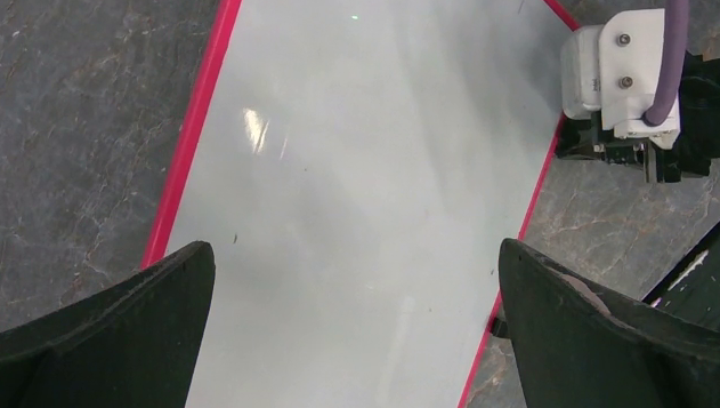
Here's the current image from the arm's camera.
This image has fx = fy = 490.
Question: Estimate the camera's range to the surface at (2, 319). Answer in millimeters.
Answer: 395 millimeters

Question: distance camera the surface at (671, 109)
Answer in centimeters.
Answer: 21.5 centimeters

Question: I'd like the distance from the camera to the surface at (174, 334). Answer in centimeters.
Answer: 11.7 centimeters

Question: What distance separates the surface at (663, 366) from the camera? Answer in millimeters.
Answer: 69 millimeters

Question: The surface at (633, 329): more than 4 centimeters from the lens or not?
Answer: yes

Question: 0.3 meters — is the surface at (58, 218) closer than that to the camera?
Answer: no

